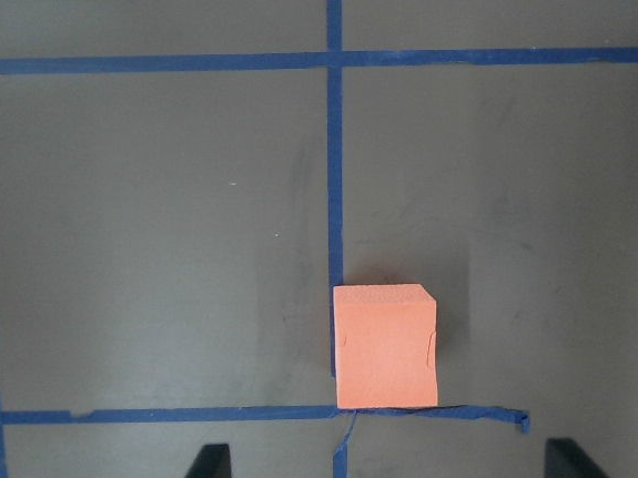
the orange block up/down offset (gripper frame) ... Up: 1.2 cm
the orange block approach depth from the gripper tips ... 13.9 cm
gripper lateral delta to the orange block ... Right: 0.9 cm
